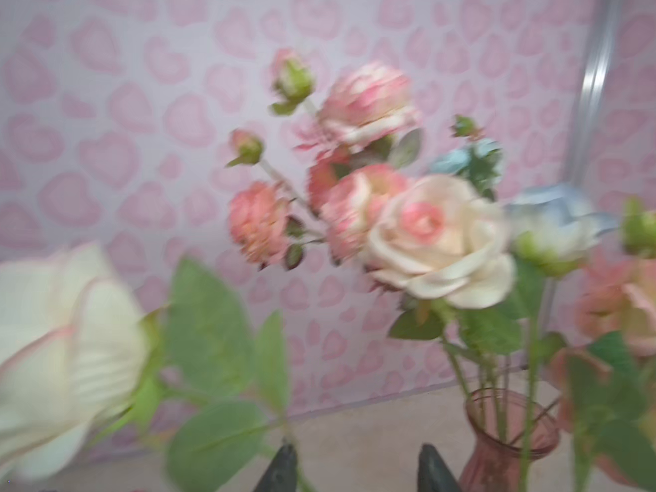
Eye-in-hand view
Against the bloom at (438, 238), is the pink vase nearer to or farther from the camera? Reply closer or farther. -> Farther.
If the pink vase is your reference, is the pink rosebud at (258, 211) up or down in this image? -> Up.
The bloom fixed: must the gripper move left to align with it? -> No.
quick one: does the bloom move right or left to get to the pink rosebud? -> Left.
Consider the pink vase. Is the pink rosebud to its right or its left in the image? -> Left.
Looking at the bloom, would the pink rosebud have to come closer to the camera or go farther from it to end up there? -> Closer.
